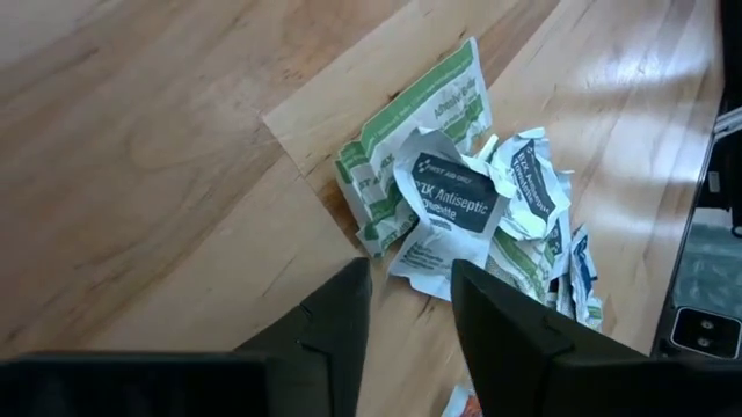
**What is the forward (approach-axis) distance from the jaw tips to the white antiseptic sachet located at x=446, y=203, in cm? Roughly is fine.**
2 cm.

**In tool terms, how much left/right and up/down until the tool tip points at the green-edged packet located at x=405, y=127, in cm? Roughly is fine.**
0 cm left; 4 cm up.

**Is the target, the white antiseptic sachet located at x=446, y=203, left or right of where the fingers are?**
Right.

